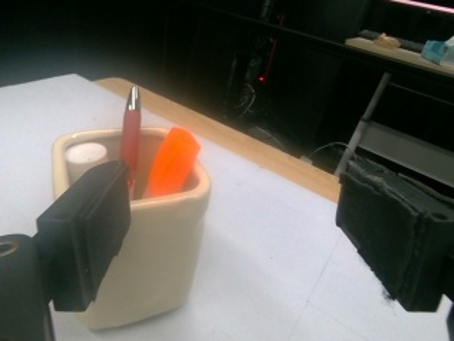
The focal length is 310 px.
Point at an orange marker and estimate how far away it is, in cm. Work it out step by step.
Pixel: (179, 148)
Endpoints: (155, 157), (188, 174)
Size in the image = sqrt((188 - 155)^2 + (174 - 157)^2) = 37 px
Real size: about 2.2 cm
Distance = focal length * real size / size in the image = 310 * 2.2 / 37 = 18.4 cm
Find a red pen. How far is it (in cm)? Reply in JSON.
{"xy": [131, 121], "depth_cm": 19.5}
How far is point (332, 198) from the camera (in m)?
0.395
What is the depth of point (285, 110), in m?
1.831
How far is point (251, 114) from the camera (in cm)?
198.2
